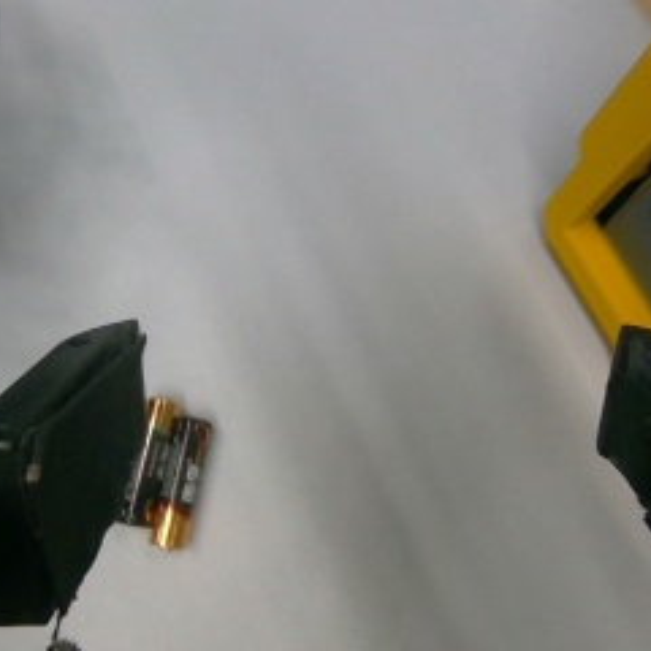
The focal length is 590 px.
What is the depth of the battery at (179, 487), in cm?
21.9
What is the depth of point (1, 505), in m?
0.064
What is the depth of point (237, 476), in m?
0.240
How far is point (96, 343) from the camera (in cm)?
8.5
